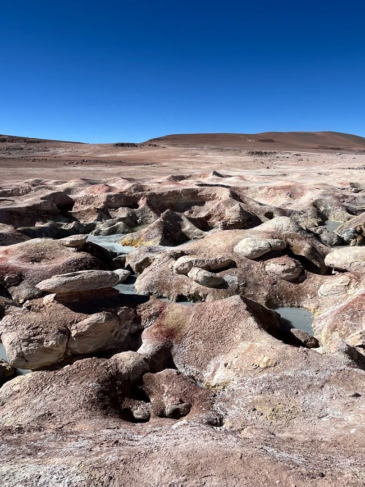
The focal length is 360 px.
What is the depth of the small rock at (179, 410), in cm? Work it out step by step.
Opposite edges: (165, 411), (190, 409)
True size ≈ 33.7 cm
Size in the image = sqrt((190 - 165)^2 + (411 - 409)^2) = 25 px
Distance = focal length * true size / size in the image = 360 * 33.7 / 25 = 485.3 cm
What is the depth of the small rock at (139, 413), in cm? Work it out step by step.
Opposite edges: (131, 411), (150, 411)
True size ≈ 25.8 cm
Size in the image = 150 - 131 = 19 px
Distance = focal length * true size / size in the image = 360 * 25.8 / 19 = 488.8 cm
